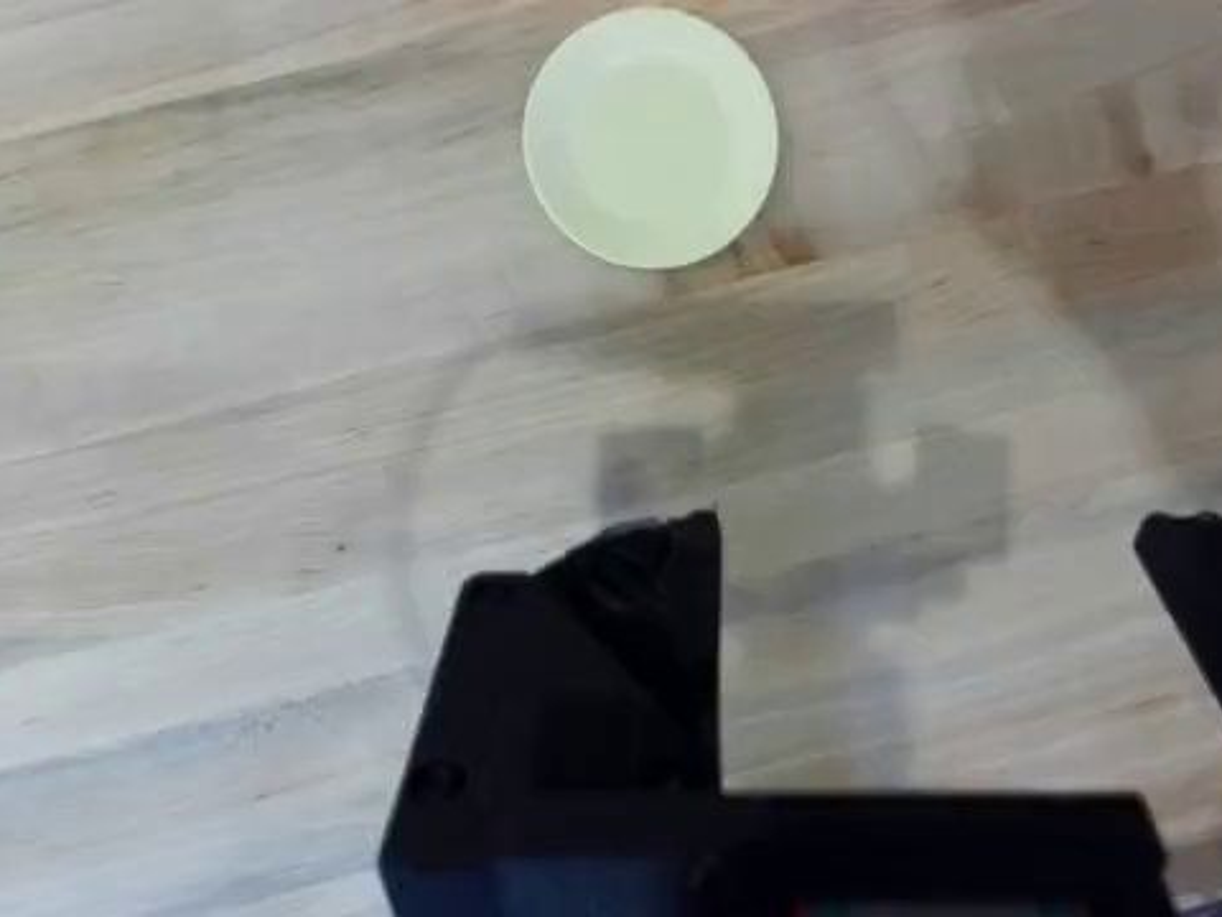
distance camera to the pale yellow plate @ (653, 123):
0.422 metres.
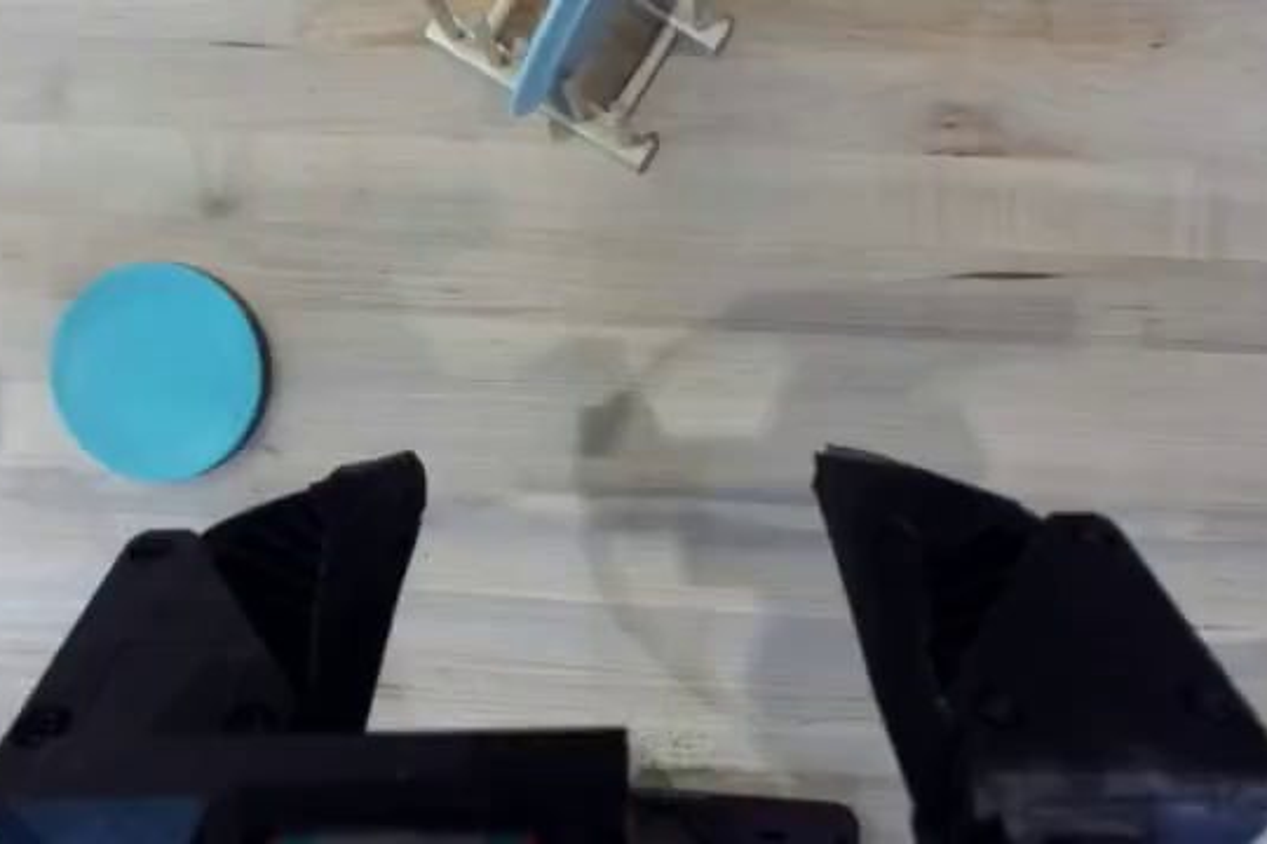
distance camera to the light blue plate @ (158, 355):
0.452 metres.
